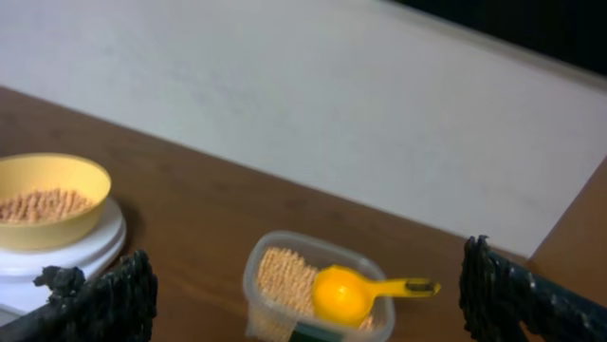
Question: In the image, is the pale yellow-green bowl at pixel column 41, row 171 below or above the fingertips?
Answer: Above

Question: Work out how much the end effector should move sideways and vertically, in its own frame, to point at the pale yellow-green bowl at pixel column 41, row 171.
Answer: Left 11.6 inches, down 2.9 inches

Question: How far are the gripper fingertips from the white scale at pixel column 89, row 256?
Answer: About 12.2 inches

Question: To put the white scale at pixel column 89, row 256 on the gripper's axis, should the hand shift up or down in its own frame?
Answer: Down

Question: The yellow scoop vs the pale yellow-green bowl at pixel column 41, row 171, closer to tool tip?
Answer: The yellow scoop

